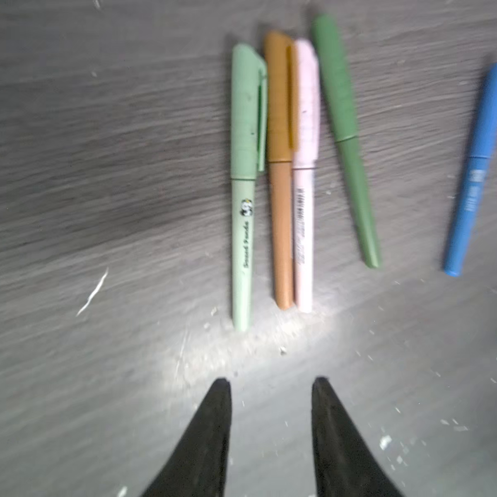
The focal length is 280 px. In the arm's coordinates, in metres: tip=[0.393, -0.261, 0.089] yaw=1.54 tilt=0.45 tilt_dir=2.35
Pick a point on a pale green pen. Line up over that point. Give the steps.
Pale green pen: pixel (242, 206)
Going straight down, the gripper lands at: (225, 311)
Offset right in the image ≈ 0.007 m
Offset up in the image ≈ 0.058 m
Image right, in the arm's axes = (cos(yaw), sin(yaw)) = (cos(1.54), sin(1.54)) = (0.031, 1.000)
Image up, in the arm's axes = (-sin(yaw), cos(yaw)) = (-1.000, 0.031)
Move = offset right × image right + offset up × image up = 0.007 × (0.031, 1.000) + 0.058 × (-1.000, 0.031) = (-0.058, 0.009) m
Goal = tip + move = (0.393, -0.261) + (-0.058, 0.009) = (0.335, -0.252) m
Distance to move = √((-0.058)² + 0.009²) = 0.059 m
Lined up already (within 0.02 m)? 0.059 ≥ 0.02, so no
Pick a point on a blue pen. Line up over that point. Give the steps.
Blue pen: pixel (476, 172)
Going straight down, the gripper lands at: (225, 311)
Offset right in the image ≈ 0.174 m
Offset up in the image ≈ 0.077 m
Image right, in the arm's axes = (cos(yaw), sin(yaw)) = (cos(1.54), sin(1.54)) = (0.031, 1.000)
Image up, in the arm's axes = (-sin(yaw), cos(yaw)) = (-1.000, 0.031)
Move = offset right × image right + offset up × image up = 0.174 × (0.031, 1.000) + 0.077 × (-1.000, 0.031) = (-0.072, 0.176) m
Goal = tip + move = (0.393, -0.261) + (-0.072, 0.176) = (0.321, -0.085) m
Distance to move = √((-0.072)² + 0.176²) = 0.190 m
Lined up already (within 0.02 m)? 0.190 ≥ 0.02, so no
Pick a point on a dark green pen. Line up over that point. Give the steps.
Dark green pen: pixel (348, 142)
Going straight down, the gripper lands at: (225, 311)
Offset right in the image ≈ 0.069 m
Offset up in the image ≈ 0.091 m
Image right, in the arm's axes = (cos(yaw), sin(yaw)) = (cos(1.54), sin(1.54)) = (0.031, 1.000)
Image up, in the arm's axes = (-sin(yaw), cos(yaw)) = (-1.000, 0.031)
Move = offset right × image right + offset up × image up = 0.069 × (0.031, 1.000) + 0.091 × (-1.000, 0.031) = (-0.089, 0.072) m
Goal = tip + move = (0.393, -0.261) + (-0.089, 0.072) = (0.304, -0.189) m
Distance to move = √((-0.089)² + 0.072²) = 0.114 m
Lined up already (within 0.02 m)? 0.114 ≥ 0.02, so no
